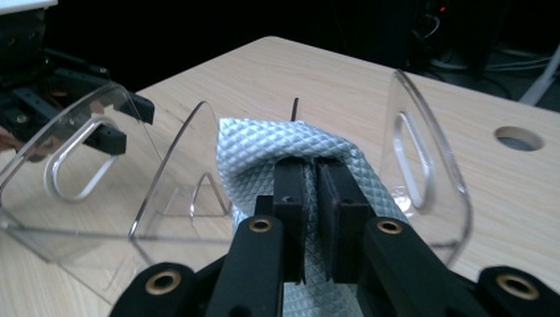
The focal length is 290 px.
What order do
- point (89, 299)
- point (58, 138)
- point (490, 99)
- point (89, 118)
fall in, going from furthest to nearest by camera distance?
point (490, 99) > point (89, 299) > point (89, 118) > point (58, 138)

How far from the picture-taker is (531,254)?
24.3cm

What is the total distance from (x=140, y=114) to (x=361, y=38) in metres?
1.607

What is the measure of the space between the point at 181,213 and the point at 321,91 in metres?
0.298

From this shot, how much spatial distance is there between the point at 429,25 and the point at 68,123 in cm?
194.2

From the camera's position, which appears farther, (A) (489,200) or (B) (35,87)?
(A) (489,200)

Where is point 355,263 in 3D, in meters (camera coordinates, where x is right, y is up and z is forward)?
(0.020, -0.028, 0.077)

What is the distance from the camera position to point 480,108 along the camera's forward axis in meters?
0.402

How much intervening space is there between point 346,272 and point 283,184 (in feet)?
0.097

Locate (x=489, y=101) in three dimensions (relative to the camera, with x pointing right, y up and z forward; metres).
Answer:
(0.305, 0.083, 0.414)

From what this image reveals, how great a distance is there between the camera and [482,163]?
1.071ft

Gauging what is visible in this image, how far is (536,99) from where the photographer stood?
1423 millimetres

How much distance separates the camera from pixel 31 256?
294 millimetres

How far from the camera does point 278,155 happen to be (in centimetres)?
9.6

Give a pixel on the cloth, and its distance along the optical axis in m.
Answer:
[278,149], 0.095 m

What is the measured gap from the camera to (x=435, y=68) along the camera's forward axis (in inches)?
68.86

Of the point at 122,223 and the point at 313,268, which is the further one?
the point at 122,223

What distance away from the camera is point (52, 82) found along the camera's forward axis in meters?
0.252
